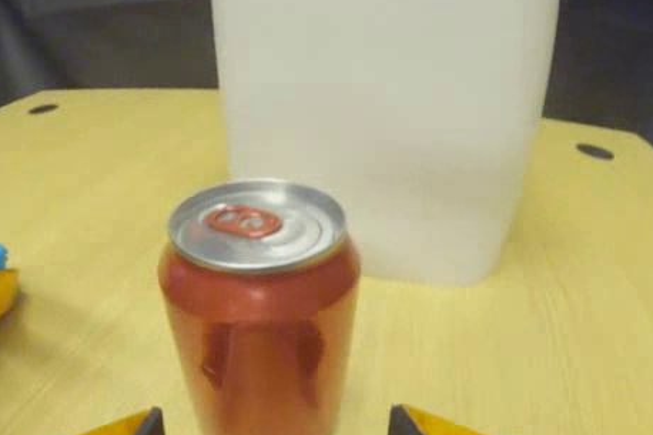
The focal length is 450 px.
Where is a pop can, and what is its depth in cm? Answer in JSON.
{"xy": [258, 320], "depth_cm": 12.2}
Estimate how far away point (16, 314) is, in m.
0.247
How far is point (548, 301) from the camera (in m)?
0.251
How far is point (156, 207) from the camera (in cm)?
36.9
